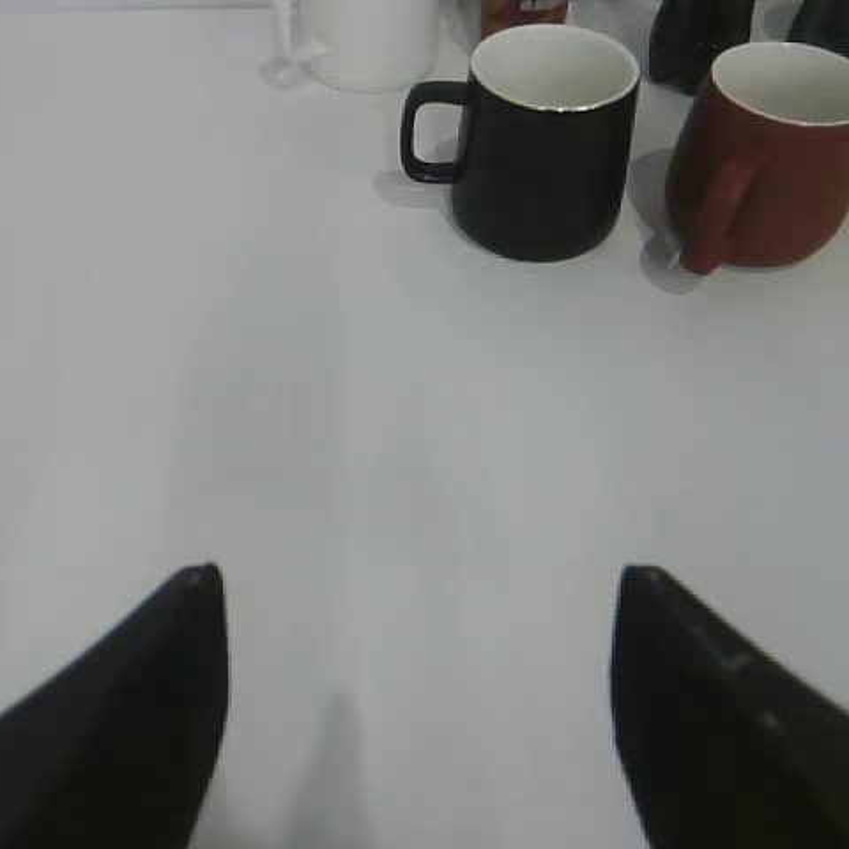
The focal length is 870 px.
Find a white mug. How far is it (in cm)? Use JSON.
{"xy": [363, 45], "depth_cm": 53.6}
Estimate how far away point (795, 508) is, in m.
0.342
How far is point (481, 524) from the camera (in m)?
0.336
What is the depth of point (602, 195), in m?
0.426
